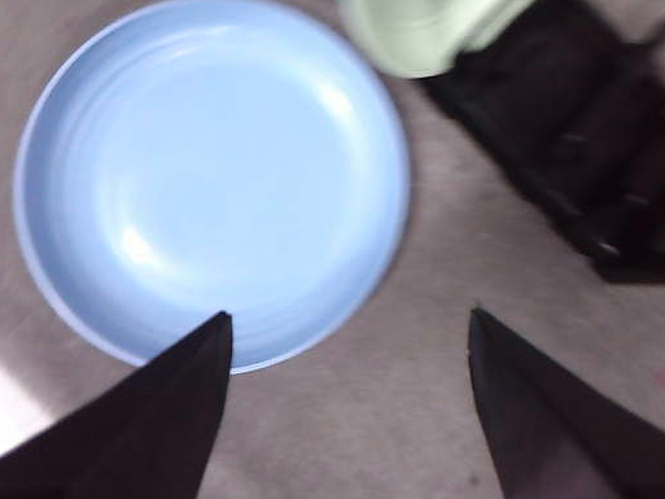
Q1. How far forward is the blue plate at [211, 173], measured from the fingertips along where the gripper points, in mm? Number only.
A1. 205

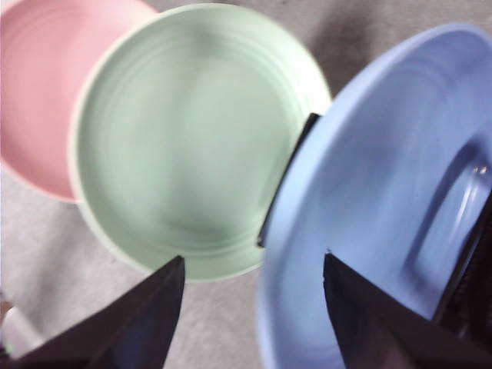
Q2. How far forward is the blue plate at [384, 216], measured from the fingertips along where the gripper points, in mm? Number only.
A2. 79

